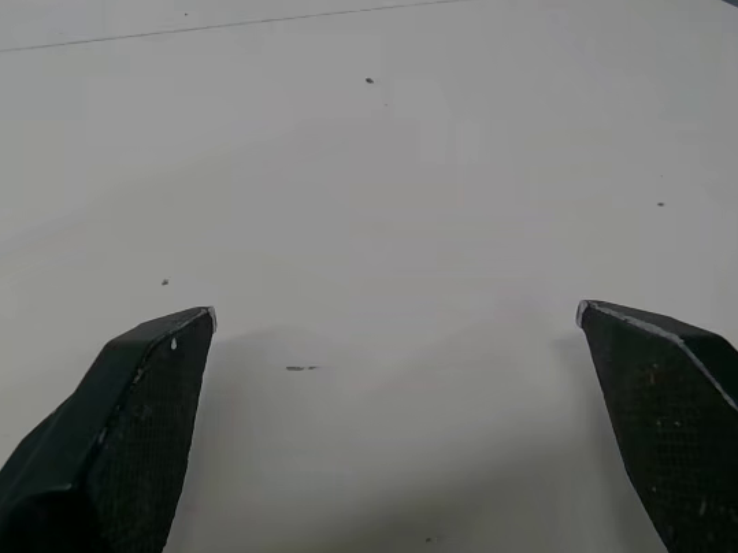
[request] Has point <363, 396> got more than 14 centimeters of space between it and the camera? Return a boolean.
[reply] false
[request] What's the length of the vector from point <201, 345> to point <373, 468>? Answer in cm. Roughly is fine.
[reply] approximately 4 centimeters
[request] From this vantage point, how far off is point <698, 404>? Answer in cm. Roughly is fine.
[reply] approximately 7 centimeters
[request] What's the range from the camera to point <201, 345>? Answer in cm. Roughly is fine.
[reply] approximately 9 centimeters
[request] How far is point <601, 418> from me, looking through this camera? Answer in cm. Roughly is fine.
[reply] approximately 10 centimeters
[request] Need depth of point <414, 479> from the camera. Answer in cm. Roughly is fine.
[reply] approximately 10 centimeters
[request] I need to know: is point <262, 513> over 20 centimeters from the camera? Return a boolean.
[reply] false
